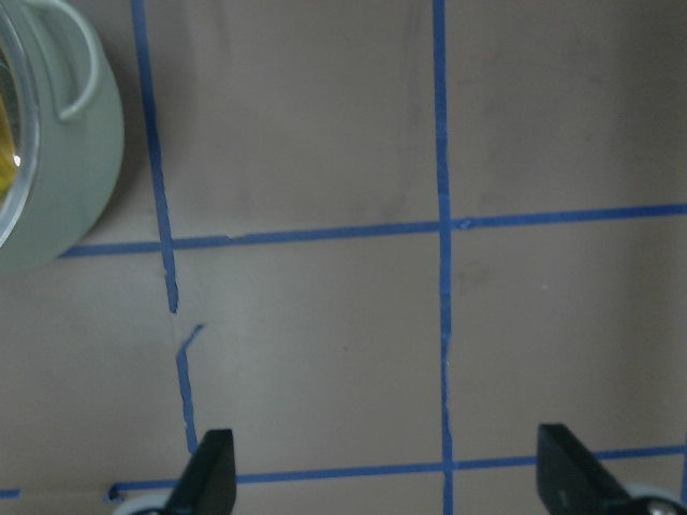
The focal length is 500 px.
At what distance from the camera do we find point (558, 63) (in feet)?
1.348

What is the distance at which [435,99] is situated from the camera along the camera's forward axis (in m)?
0.416

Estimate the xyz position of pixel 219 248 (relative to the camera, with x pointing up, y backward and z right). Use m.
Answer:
(0.010, -0.440, -0.111)

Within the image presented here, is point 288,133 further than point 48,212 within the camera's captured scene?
Yes

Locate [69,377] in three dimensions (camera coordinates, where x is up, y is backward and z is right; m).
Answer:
(-0.110, -0.464, -0.257)

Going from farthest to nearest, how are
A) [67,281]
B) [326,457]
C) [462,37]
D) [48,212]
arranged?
[326,457] > [67,281] > [462,37] > [48,212]

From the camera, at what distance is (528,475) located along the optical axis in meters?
0.491

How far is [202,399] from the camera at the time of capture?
1.543 feet

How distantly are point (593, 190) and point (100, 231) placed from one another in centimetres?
43.1

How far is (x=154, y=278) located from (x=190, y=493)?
0.361m

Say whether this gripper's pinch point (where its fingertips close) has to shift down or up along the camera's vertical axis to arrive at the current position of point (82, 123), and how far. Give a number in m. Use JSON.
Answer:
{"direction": "up", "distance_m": 0.145}

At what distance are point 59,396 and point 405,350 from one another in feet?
1.076

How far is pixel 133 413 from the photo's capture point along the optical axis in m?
0.472

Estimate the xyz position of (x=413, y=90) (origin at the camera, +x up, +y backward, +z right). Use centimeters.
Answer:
(14.0, -41.4, 5.7)

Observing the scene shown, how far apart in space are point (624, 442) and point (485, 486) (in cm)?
14.1

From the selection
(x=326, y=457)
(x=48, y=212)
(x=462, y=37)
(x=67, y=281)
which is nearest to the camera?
(x=48, y=212)

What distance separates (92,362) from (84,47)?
11.07 inches

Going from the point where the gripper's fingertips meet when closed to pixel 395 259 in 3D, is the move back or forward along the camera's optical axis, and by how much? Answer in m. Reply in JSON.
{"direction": "forward", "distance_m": 0.283}

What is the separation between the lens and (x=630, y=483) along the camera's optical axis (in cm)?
49.4

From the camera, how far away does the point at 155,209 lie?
1.418ft

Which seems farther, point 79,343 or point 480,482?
point 480,482

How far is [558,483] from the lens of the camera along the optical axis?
131 millimetres

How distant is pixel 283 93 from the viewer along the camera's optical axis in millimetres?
413

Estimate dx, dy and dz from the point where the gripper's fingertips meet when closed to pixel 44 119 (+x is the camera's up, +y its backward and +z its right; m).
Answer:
(0.138, -0.124, -0.184)

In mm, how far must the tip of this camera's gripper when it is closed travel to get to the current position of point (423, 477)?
372

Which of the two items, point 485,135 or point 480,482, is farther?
point 480,482

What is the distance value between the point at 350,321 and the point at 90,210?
23.4 cm
